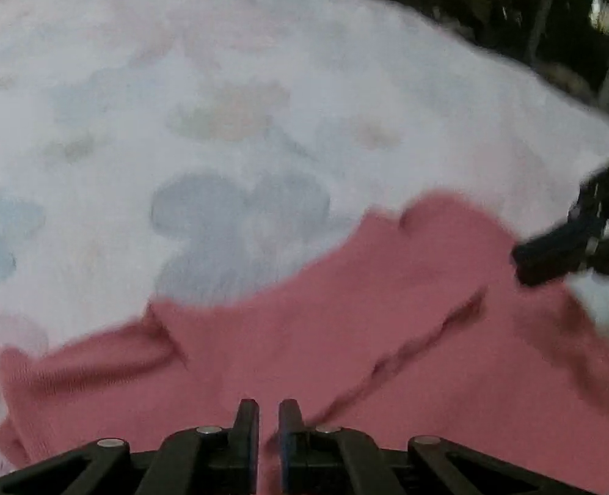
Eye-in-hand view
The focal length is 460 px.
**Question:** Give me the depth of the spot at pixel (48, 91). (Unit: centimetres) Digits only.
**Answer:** 48.9

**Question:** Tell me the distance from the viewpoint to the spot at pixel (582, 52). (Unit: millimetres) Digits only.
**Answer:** 2471

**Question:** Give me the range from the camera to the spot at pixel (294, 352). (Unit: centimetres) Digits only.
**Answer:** 23.8

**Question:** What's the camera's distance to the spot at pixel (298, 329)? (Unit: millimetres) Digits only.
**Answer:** 252

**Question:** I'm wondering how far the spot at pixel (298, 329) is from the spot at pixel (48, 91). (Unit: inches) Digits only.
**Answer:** 18.3

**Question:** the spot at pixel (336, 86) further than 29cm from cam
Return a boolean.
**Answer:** true

